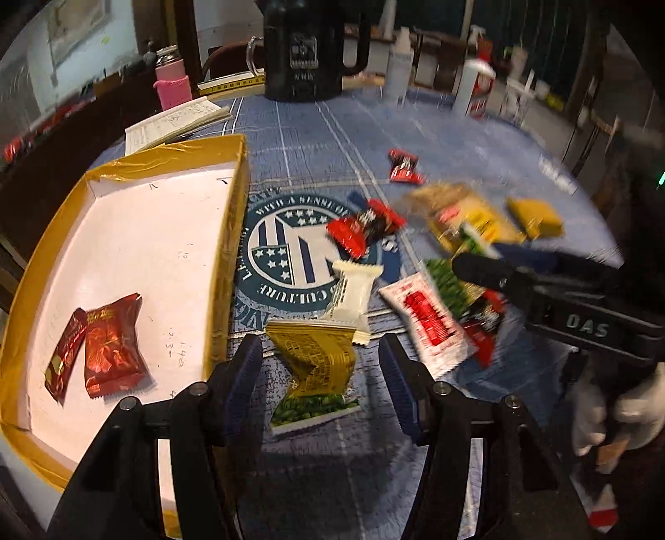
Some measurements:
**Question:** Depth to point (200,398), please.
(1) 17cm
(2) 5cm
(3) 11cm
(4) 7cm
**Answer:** 4

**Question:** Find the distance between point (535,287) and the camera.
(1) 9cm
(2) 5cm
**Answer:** 1

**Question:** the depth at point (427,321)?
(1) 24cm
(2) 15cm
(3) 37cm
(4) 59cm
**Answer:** 2

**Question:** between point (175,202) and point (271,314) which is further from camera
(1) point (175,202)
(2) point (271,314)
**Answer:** 1

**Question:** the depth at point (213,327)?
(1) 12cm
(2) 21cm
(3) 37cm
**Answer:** 1

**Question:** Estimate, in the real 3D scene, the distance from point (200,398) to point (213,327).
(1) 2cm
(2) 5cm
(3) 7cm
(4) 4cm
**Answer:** 2

